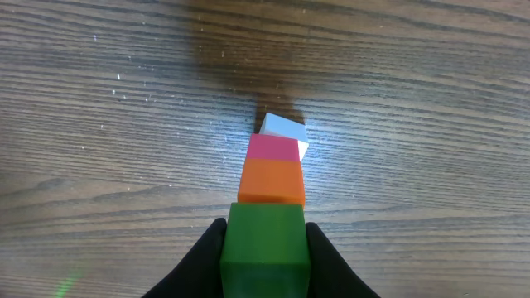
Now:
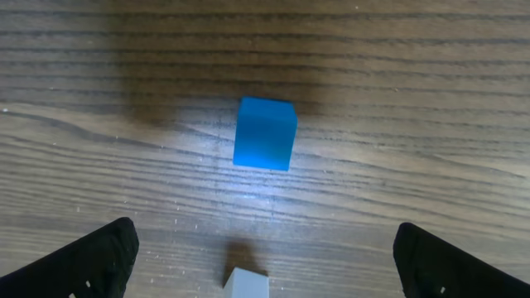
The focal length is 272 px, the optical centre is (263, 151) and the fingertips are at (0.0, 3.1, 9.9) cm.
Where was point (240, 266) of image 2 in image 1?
[273, 109]
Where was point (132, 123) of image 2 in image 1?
out of view
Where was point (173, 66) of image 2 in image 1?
out of view
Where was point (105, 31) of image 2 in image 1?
out of view
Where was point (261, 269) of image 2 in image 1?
[295, 114]
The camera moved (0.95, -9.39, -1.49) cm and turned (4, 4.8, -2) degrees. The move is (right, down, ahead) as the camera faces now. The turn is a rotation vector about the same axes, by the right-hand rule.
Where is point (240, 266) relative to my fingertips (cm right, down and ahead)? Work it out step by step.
Match in image 1: (273, 109)
Lens distortion: small
Corrected for the turn = (273, 109) rotated by (-4, -4.8, 2) degrees = (251, 128)
Parallax in y = 128 - 266 = -138 px
Pixels from centre = 128 - 151 = -23 px
Depth = (focal length × move down - pixels from centre × move ahead) / parallax = (272 × (-9.39) - (-23) × (-1.49)) / (-138) = (-2554.08 - 34.27) / (-138) = -2588.35 / (-138) = 18.8 cm
Right of the camera = (x - centre x) × depth / focal length = (240 - 263) × 18.8 / 272 = -1.6 cm
Down from the camera = (y - centre y) × depth / focal length = (266 - 151) × 18.8 / 272 = 7.9 cm
From the fingertips = (right, down, depth) - fingertips = (-1.6, 7.9, 18.8) - (0.0, 3.1, 9.9) = (-1.6, 4.8, 8.9) cm
Between the fingers? no
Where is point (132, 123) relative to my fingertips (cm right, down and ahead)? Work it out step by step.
Match in image 1: out of view, so can't triangulate
Depth by eye ≈ 14.5 cm
Right of the camera = (x - centre x) × depth / focal length = (132 - 263) × 14.5 / 272 = -7.0 cm
Down from the camera = (y - centre y) × depth / focal length = (123 - 151) × 14.5 / 272 = -1.5 cm
From the fingertips = (right, down, depth) - fingertips = (-7.0, -1.5, 14.5) - (0.0, 3.1, 9.9) = (-7.0, -4.6, 4.6) cm
Between the fingers? no
